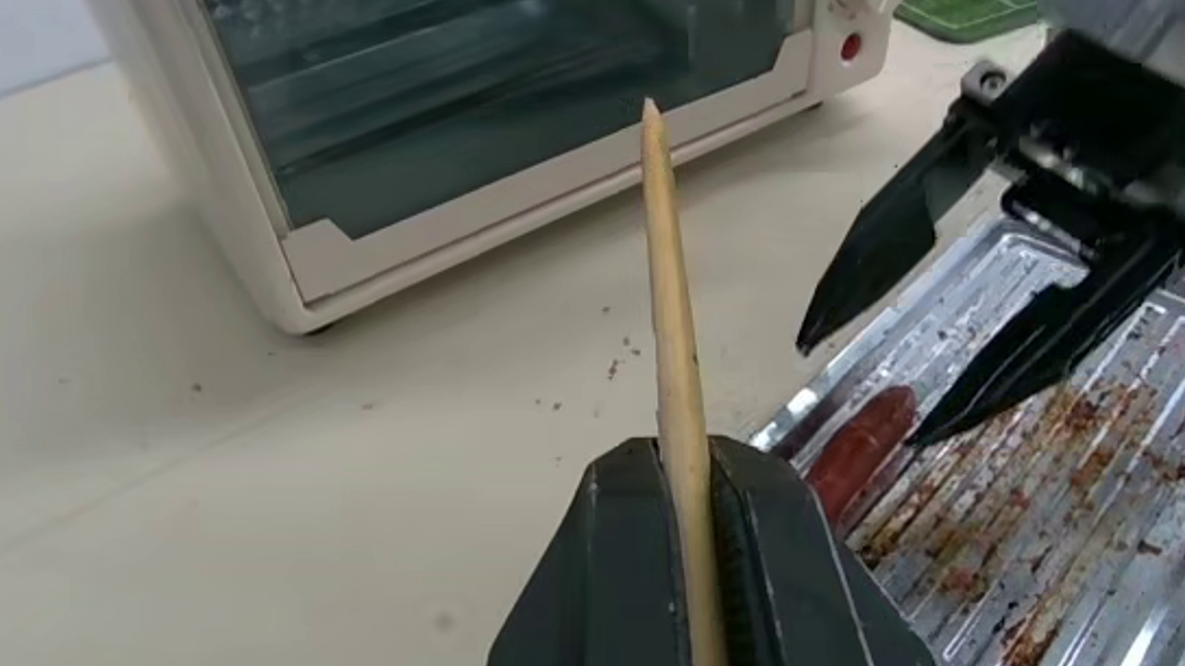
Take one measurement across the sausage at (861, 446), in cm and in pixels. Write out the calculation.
Actual size ~ 1.8 cm
Endpoints: (839, 429), (881, 463)
Size in pixels = sqrt((881 - 839)**2 + (463 - 429)**2) = 54 px
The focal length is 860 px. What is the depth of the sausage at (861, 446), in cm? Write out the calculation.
Depth = focal length * actual size / size in pixels = 860 * 1.8 / 54 = 28.7 cm
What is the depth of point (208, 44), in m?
0.259
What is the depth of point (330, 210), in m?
0.312
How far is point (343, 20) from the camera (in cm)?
28.8
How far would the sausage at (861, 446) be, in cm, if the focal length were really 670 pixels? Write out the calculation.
Depth = focal length * actual size / size in pixels = 670 * 1.8 / 54 = 22.3 cm
